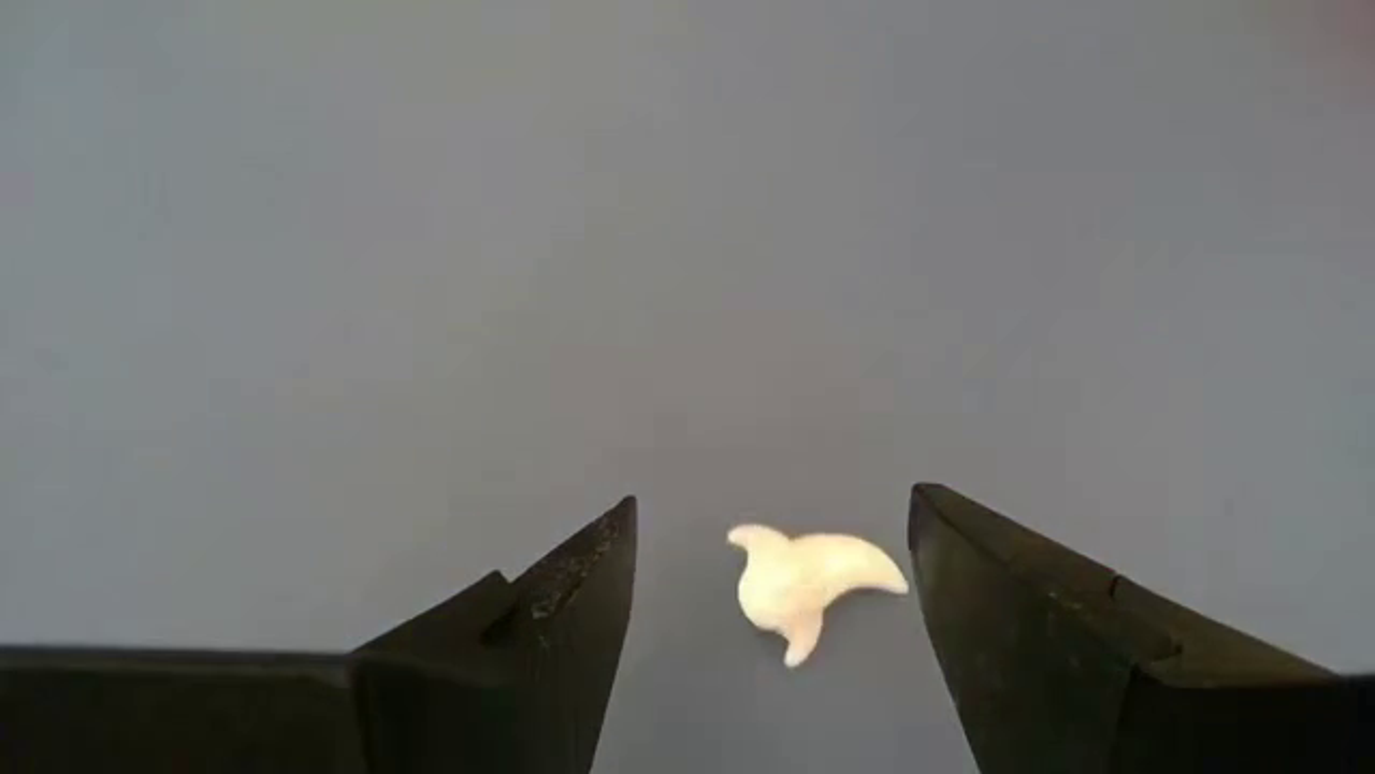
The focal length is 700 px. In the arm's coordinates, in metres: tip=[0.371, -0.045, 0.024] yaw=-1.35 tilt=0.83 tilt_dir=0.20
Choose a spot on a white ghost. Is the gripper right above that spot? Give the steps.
White ghost: at (811, 585)
Going straight down, the gripper lands at: (746, 552)
Offset right in the image ≈ 0.011 m
Offset up in the image ≈ -0.007 m
Image right, in the arm's axes = (cos(yaw), sin(yaw)) = (cos(-1.35), sin(-1.35)) = (0.219, -0.976)
Image up, in the arm's axes = (-sin(yaw), cos(yaw)) = (0.976, 0.219)
Move = offset right * image right + offset up * image up = 0.011 * (0.219, -0.976) + (-0.007) * (0.976, 0.219) = (-0.004, -0.012) m
New position = tip + move = (0.371, -0.045) + (-0.004, -0.012) = (0.367, -0.057) m
Length of the move = sqrt((-0.004)^2 + (-0.012)^2) = 0.013 m
Lined up (within 0.02 m)? 0.013 < 0.02, so yes
